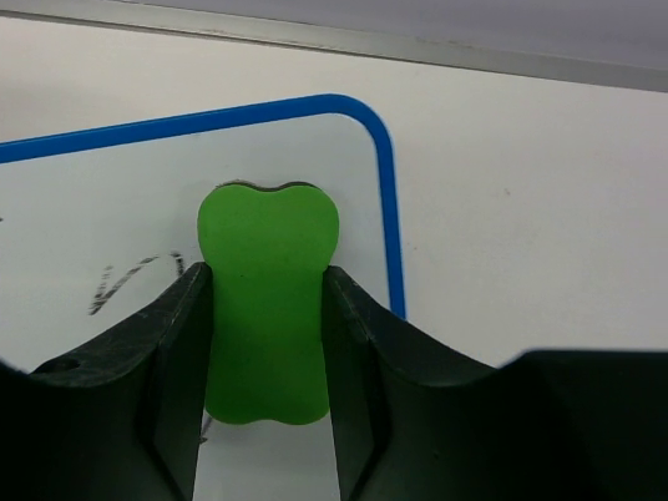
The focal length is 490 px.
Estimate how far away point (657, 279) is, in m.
0.28
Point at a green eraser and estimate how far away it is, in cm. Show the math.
Location: (268, 239)
Endpoints: (268, 190), (268, 419)
Size in pixels = 419 - 190 = 229 px
True size ≈ 6.6 cm
Distance from the camera = focal length · true size / size in pixels = 490 · 6.6 / 229 = 14.1 cm
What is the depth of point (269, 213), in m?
0.14
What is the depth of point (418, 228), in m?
0.29
